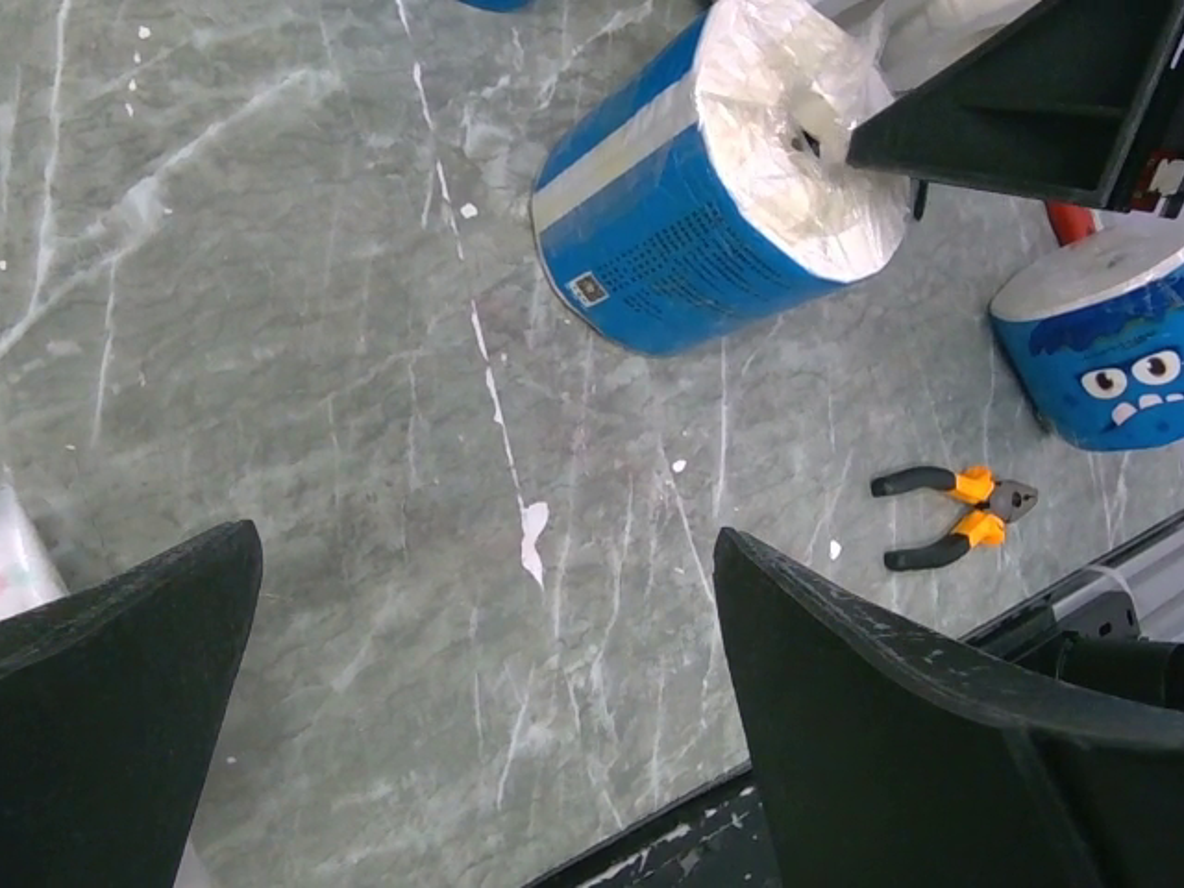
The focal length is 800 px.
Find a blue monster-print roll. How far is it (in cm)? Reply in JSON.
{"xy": [1125, 324], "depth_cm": 43.3}
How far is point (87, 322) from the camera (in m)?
0.247
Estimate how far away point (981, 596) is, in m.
0.460
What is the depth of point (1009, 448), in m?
0.498
